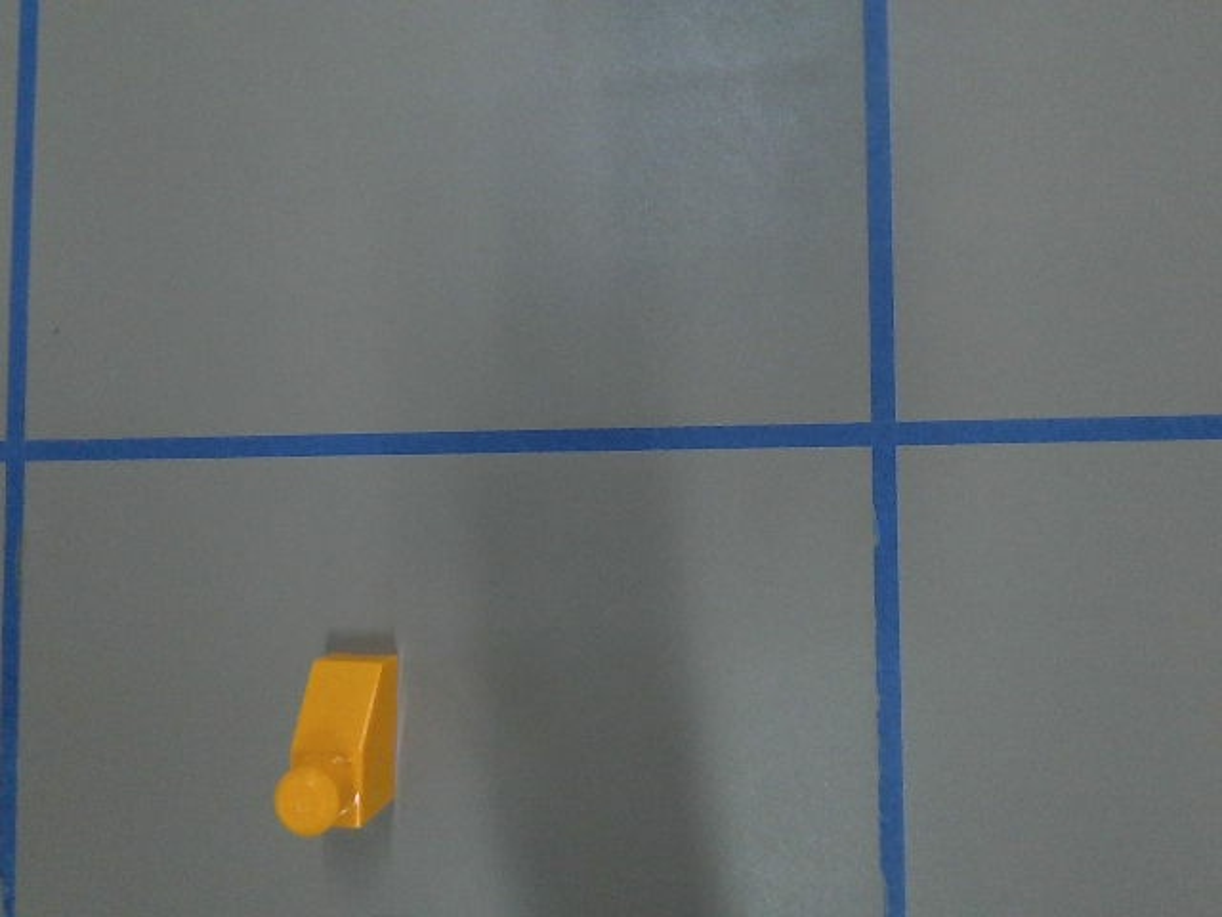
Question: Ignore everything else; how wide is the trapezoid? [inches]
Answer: 1.7 in

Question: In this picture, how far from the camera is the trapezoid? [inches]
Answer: 14.1 in

